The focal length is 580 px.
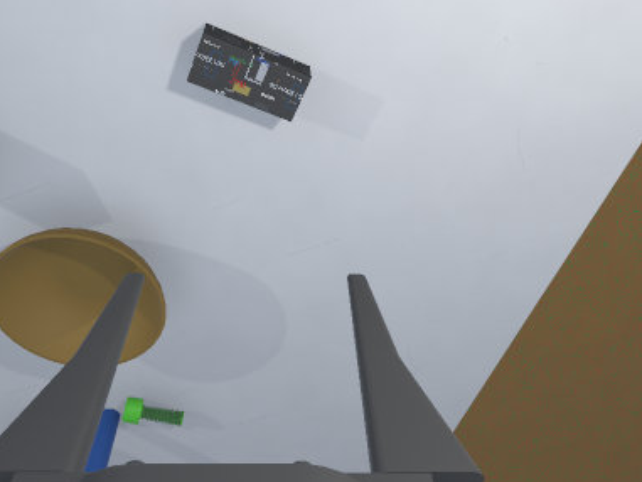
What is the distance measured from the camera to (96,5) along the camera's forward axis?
36.3cm

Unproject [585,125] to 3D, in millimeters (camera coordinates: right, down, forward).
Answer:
(194, -85, 438)

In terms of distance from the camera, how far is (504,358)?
1.601 m

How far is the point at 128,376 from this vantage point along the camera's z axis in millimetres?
562

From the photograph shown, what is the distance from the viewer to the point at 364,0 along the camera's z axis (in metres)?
0.374

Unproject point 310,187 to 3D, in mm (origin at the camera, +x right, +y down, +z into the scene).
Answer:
(-8, -41, 452)

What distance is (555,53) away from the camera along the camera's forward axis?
1.325 ft

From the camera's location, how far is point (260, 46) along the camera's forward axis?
1.257ft

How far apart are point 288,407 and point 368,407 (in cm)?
47.6

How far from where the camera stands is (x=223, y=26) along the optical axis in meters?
0.377

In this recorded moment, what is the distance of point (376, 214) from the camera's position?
471 mm
